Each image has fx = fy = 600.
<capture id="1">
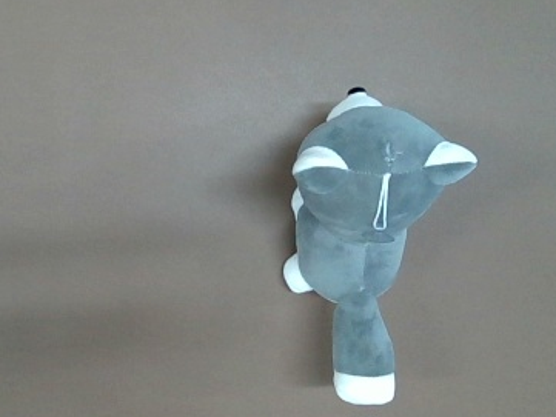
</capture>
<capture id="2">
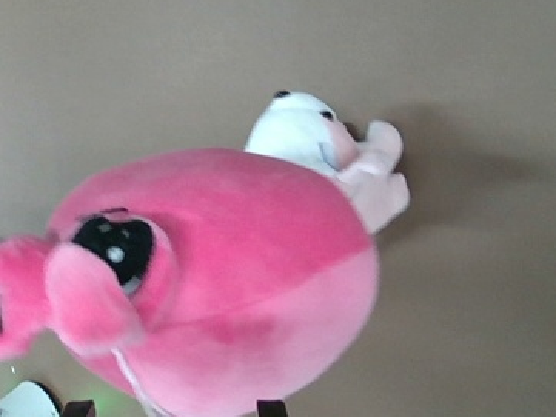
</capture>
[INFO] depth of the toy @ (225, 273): 26.6 centimeters
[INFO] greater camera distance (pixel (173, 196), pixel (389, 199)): pixel (389, 199)
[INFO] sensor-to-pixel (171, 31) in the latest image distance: 74.3 centimeters
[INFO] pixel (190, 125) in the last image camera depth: 75.5 centimeters
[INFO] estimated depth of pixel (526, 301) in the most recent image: 58.2 centimeters
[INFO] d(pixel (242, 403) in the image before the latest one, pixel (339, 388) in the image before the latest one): 13.4 centimeters
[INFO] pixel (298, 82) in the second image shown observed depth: 66.2 centimeters
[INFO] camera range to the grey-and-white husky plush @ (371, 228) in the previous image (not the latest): 48.8 centimeters
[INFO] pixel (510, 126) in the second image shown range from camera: 55.8 centimeters
